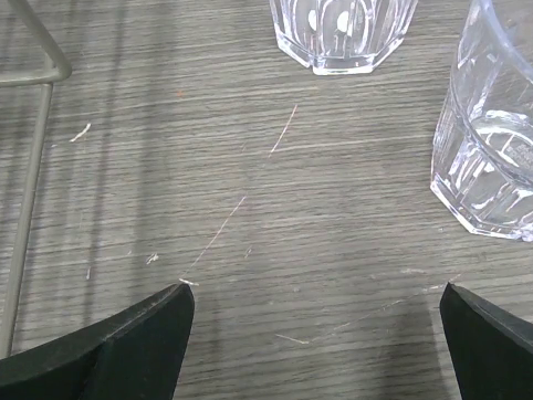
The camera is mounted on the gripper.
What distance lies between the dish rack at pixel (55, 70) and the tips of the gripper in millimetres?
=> 165 millimetres
